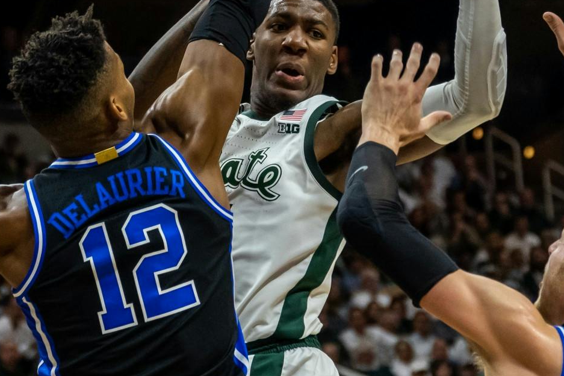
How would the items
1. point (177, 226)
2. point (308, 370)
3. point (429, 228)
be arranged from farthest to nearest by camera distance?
point (429, 228)
point (308, 370)
point (177, 226)

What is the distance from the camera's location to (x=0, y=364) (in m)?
12.0

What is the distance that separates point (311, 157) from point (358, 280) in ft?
33.4

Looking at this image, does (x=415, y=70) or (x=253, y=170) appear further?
(x=253, y=170)

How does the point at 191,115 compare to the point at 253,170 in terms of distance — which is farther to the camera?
the point at 253,170

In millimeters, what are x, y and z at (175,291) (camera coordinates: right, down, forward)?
(-276, 267, 3761)

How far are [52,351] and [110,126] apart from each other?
0.61 meters

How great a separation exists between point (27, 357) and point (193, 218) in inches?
352

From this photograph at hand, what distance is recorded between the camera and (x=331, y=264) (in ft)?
16.7

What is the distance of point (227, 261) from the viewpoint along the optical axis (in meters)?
3.90

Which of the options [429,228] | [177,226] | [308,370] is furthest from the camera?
[429,228]

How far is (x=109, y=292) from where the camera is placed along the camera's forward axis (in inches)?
146

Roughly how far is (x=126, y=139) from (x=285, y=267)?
1.25m

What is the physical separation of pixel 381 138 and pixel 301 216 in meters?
1.18

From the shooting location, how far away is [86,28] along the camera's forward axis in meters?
3.84

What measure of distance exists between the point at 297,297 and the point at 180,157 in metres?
1.27

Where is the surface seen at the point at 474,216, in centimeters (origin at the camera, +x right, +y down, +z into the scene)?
(230, 33, 1756)

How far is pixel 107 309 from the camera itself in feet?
12.2

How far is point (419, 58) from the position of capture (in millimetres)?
3856

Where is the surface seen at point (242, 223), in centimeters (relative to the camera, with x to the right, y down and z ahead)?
(-14, 12, 503)

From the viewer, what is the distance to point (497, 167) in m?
20.9

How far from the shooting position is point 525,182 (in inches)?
837
